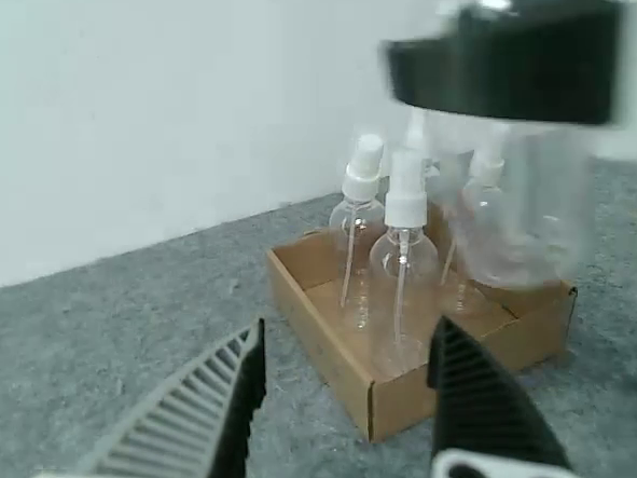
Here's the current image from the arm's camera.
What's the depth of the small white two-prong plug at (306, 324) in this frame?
no small white two-prong plug in this image

Where in the image can you see the brown cardboard box?
(405, 396)

